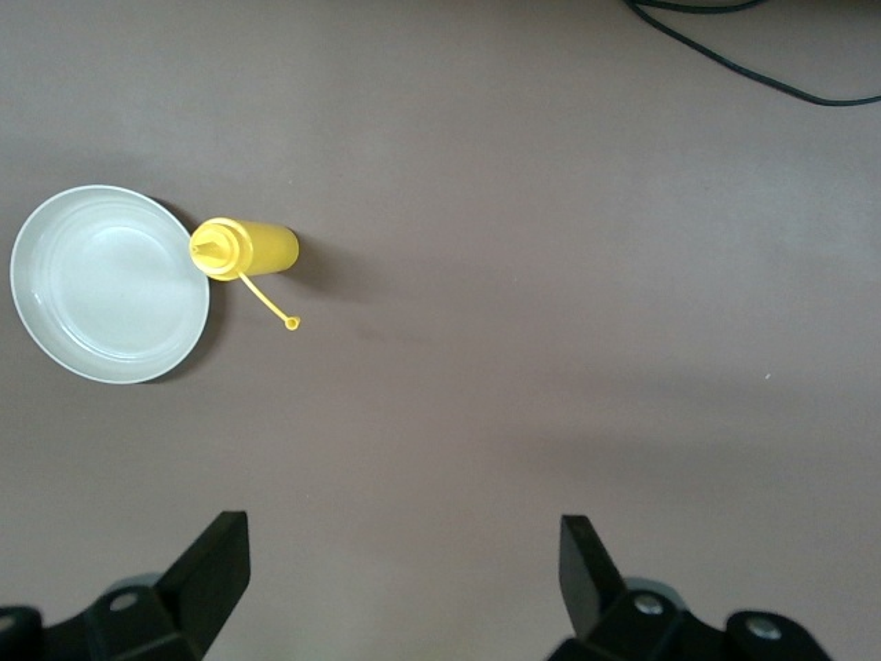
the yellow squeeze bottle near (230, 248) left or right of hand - left
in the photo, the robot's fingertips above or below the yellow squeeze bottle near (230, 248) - below
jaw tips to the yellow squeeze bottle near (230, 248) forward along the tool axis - 9.6 inches
